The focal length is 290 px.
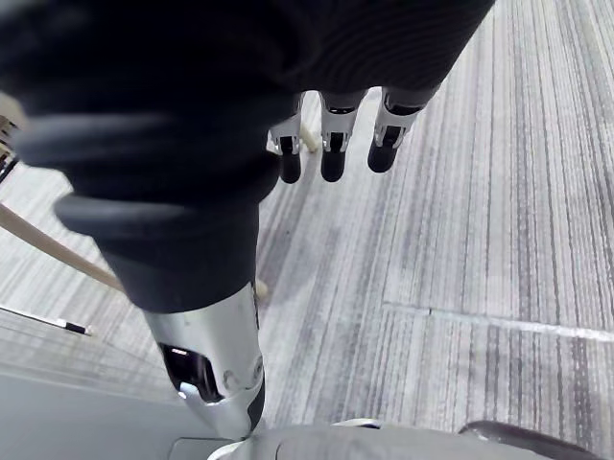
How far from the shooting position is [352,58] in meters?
0.059

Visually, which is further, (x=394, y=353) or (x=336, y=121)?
(x=394, y=353)

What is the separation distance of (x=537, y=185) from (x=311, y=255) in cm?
31.9

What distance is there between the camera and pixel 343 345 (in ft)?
1.245

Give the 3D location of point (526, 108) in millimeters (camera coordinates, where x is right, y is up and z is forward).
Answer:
(338, 197, 429)

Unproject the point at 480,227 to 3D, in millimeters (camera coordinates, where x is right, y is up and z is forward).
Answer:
(233, 18, 373)

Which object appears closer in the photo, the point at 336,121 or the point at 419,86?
the point at 419,86

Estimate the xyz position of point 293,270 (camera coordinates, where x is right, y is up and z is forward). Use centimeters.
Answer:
(-0.9, -4.9, 48.9)

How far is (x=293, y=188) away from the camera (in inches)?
23.83

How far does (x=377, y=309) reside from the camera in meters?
0.382

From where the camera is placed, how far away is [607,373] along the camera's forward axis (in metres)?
0.250

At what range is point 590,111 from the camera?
0.378m

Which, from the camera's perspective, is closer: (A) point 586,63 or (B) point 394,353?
(B) point 394,353

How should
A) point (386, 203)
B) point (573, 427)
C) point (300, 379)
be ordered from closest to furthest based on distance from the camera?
point (573, 427), point (300, 379), point (386, 203)

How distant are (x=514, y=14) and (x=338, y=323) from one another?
66.7cm

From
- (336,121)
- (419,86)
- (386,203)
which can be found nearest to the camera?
(419,86)

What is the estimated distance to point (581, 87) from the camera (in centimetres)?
40.1

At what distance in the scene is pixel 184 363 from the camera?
0.185 ft

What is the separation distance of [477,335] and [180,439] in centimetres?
32.5

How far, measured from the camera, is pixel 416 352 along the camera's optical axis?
0.334 metres

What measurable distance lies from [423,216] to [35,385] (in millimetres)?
447

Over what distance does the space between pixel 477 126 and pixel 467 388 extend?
0.385 meters

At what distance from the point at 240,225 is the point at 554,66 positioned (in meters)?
0.624
